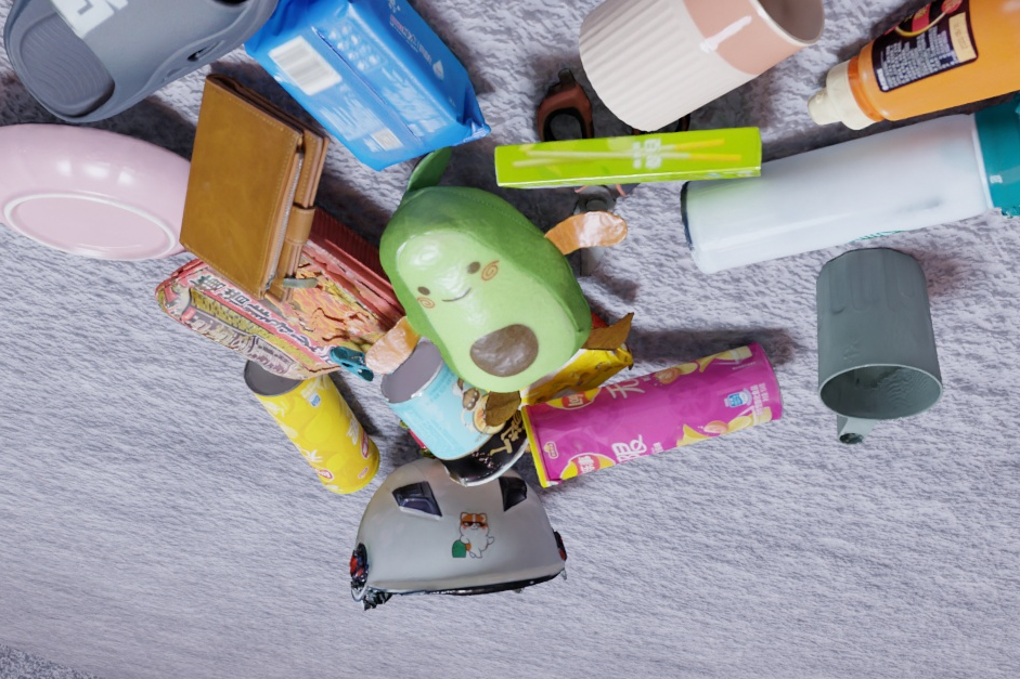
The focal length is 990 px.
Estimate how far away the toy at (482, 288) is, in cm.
73.8
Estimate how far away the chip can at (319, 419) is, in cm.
101.7
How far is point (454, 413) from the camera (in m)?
0.869
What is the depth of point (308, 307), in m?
0.768
